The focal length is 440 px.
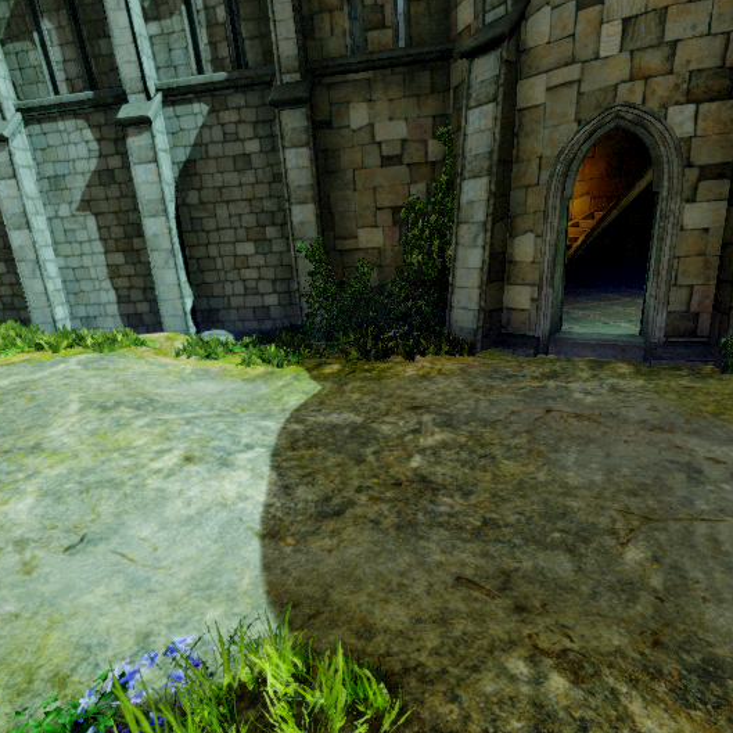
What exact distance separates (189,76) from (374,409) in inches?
368

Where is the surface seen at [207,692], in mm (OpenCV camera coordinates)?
(-753, 1546, 2039)

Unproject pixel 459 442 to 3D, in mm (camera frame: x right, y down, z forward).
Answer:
(1075, 889, 5032)

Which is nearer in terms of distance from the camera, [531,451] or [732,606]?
[732,606]

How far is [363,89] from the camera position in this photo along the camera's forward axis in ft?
32.9

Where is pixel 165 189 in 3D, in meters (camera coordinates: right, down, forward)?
(-4.64, -4.08, 10.69)

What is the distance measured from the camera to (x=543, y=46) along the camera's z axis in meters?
7.67

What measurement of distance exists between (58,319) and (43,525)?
10408mm

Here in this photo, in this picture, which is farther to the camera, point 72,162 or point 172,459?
point 72,162

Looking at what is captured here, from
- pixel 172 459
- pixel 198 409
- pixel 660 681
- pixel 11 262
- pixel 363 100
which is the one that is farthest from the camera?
pixel 11 262

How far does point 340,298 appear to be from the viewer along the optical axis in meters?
10.4

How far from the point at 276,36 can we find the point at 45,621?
10910mm

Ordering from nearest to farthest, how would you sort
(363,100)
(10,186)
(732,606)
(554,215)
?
(732,606) < (554,215) < (363,100) < (10,186)

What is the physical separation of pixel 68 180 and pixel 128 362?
593 centimetres

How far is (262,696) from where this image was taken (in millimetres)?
2182

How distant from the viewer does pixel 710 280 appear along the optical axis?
7116 millimetres

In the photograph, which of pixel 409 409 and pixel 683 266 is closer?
pixel 409 409

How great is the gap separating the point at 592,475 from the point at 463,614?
2231 mm

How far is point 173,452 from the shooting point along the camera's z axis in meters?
4.59

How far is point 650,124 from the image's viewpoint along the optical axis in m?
6.96

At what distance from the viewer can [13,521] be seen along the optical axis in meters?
3.59

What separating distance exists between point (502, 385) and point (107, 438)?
210 inches

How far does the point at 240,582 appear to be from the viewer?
3087 mm
